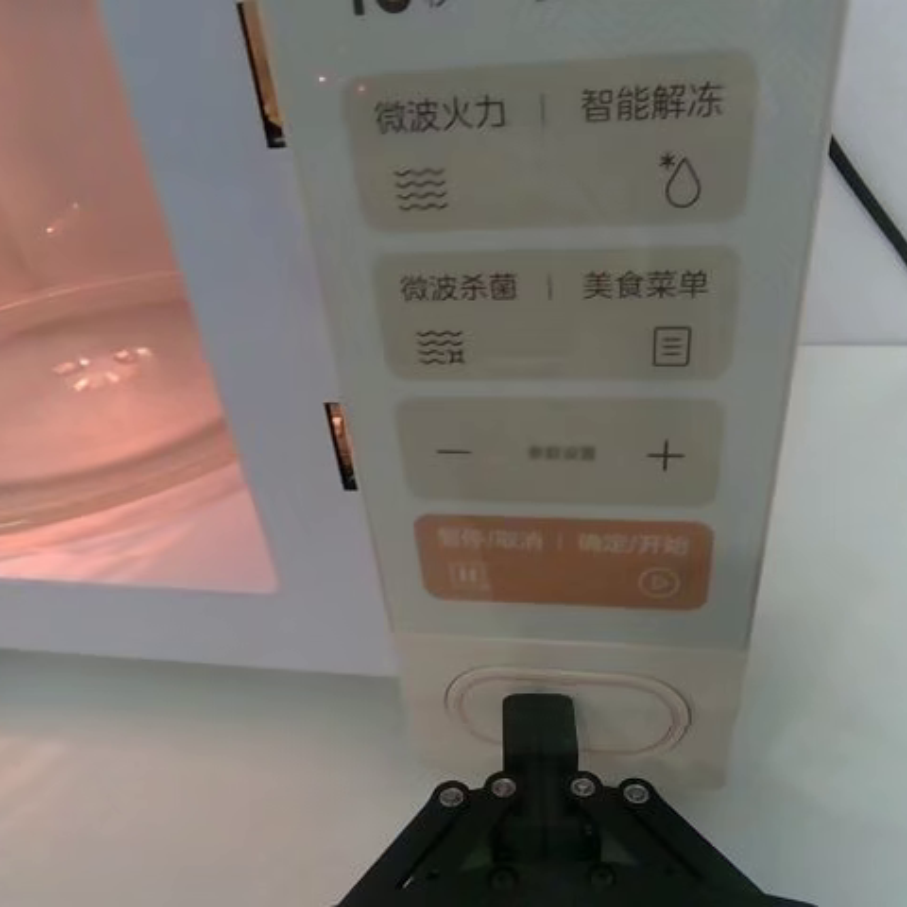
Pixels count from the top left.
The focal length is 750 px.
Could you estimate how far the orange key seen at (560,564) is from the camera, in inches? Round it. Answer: 6 inches from the camera.
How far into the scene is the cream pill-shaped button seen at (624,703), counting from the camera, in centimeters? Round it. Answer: Roughly 17 centimeters from the viewpoint.
